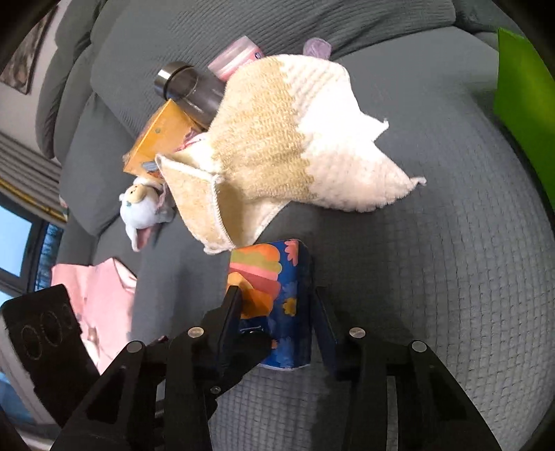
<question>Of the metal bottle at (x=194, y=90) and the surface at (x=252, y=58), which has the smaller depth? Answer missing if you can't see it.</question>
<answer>The surface at (x=252, y=58)</answer>
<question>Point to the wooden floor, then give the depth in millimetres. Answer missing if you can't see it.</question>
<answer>missing</answer>
